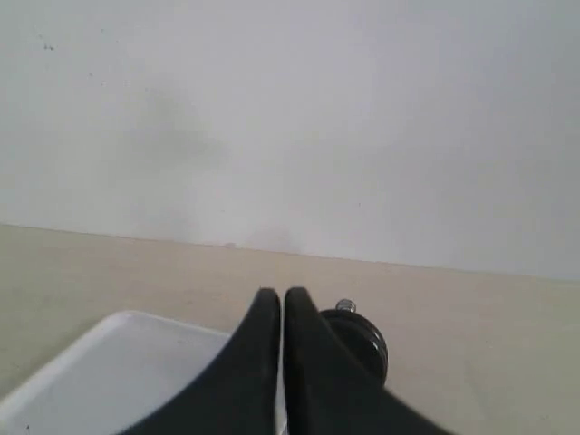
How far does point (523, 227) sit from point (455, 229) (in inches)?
3.63

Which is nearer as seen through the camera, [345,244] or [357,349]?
[357,349]

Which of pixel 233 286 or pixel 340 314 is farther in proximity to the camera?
pixel 233 286

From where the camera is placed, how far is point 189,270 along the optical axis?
0.69 metres

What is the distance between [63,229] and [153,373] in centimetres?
44.6

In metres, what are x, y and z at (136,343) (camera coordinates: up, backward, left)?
(-0.169, -0.519, 0.176)

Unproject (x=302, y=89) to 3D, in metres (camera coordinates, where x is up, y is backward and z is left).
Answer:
(0.154, -0.635, -0.019)

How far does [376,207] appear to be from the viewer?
0.68m

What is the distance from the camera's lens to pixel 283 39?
614 millimetres

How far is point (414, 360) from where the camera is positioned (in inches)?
19.85

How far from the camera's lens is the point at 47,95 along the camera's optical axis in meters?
0.72

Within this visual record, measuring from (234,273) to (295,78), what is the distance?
0.991ft

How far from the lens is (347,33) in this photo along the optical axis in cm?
59.6

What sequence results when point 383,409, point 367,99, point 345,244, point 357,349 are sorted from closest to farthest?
1. point 383,409
2. point 357,349
3. point 367,99
4. point 345,244

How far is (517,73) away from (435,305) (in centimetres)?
32.0

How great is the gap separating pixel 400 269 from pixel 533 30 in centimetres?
37.2

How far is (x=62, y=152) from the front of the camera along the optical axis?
75.2 cm

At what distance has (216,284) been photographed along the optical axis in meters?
0.65

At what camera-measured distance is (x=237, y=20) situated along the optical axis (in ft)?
2.02

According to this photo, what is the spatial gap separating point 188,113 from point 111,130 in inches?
5.45

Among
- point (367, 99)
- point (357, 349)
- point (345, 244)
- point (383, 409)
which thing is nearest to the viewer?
point (383, 409)

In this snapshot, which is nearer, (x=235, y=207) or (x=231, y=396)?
(x=231, y=396)

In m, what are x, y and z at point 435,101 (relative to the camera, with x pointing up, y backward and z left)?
(0.130, -0.607, -0.198)
